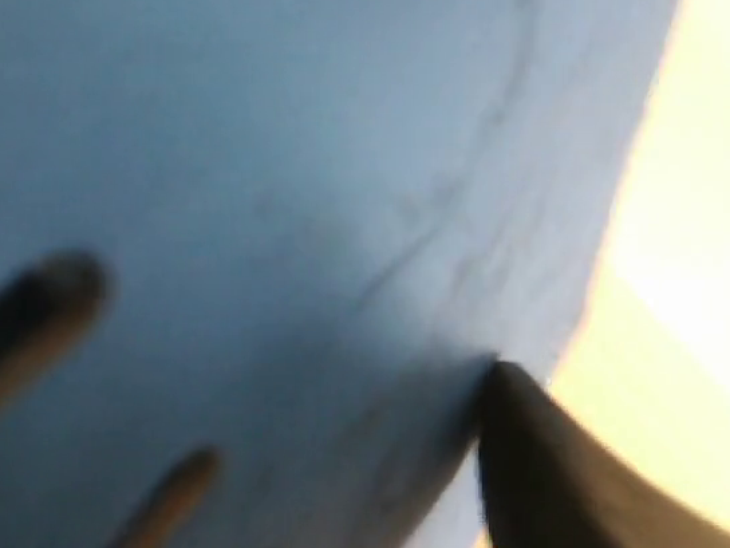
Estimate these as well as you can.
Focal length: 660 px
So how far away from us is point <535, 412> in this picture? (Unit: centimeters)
9.7

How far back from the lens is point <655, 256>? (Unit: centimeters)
59.7

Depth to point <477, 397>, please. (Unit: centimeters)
11.6

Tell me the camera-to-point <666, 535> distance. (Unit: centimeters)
6.9

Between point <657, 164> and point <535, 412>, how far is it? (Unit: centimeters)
49.9

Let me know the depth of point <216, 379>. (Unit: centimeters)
6.1

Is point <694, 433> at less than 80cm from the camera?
yes

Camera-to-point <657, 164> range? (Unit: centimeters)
53.5

